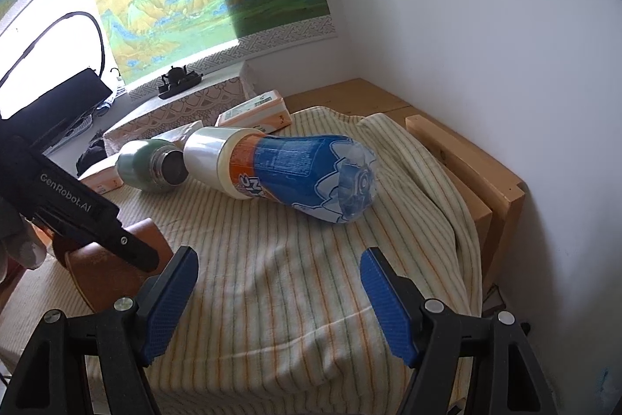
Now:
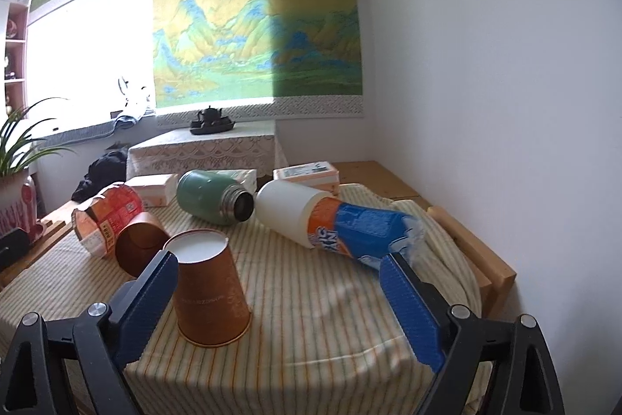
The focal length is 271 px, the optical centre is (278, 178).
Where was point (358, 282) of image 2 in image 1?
[293, 239]
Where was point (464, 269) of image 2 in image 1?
[450, 196]
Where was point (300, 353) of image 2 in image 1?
[215, 344]
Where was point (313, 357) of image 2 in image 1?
[228, 350]
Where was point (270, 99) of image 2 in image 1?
[235, 41]
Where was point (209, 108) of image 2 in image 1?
[172, 68]
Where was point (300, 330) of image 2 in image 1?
[220, 312]
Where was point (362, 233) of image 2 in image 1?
[283, 174]
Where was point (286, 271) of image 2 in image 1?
[217, 235]
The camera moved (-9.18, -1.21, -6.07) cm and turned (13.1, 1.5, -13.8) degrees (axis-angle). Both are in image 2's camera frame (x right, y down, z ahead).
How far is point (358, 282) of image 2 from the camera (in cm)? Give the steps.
Same point in image 1: (293, 239)
Lens distortion: too large to triangulate
Estimated depth ≈ 25.4 cm
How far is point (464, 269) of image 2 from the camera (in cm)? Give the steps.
Same point in image 1: (450, 196)
Lens distortion: too large to triangulate
Estimated depth ≈ 26.5 cm
